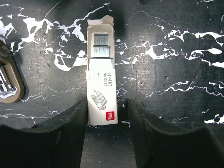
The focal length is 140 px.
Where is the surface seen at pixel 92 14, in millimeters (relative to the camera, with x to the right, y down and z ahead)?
(-19, -78, 151)

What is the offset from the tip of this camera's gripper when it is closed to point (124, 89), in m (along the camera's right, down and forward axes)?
(0.019, -0.014, 0.003)

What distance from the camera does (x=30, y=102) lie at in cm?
15.0

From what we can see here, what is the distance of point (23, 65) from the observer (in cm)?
15.0

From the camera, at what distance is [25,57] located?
0.150 meters

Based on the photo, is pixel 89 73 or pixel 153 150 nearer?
pixel 153 150

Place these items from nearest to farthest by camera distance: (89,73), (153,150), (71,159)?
(153,150)
(71,159)
(89,73)

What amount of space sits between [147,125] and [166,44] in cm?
11.0

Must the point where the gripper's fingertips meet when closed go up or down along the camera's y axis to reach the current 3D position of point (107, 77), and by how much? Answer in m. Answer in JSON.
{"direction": "up", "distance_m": 0.026}

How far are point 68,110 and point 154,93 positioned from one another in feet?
0.312

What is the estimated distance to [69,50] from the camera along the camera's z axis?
151mm

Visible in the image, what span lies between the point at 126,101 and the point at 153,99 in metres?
0.029

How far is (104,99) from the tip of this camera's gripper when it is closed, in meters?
0.016

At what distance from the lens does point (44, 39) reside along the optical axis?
0.150 meters

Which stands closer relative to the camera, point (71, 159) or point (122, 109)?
point (71, 159)

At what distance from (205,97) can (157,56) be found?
0.072m

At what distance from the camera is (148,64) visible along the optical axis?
15.3cm

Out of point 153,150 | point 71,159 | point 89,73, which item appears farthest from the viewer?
point 89,73

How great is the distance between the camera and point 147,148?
7.3cm

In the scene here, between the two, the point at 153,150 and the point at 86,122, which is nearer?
the point at 153,150

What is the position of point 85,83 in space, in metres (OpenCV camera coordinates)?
(-0.027, -0.002, 0.151)

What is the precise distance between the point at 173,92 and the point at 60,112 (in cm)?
12.8

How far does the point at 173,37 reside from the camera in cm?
15.3

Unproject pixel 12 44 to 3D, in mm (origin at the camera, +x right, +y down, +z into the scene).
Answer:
(-106, -44, 149)

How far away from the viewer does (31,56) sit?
150 millimetres

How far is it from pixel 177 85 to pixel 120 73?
2.59 inches

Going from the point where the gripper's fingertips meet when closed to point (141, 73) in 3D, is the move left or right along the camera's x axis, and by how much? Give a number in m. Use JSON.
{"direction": "right", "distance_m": 0.038}
